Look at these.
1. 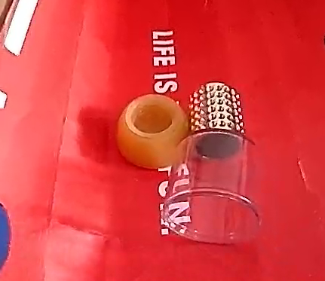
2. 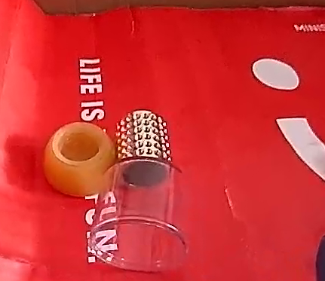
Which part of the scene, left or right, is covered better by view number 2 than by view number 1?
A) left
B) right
B)

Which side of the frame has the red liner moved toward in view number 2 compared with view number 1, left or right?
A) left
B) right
A)

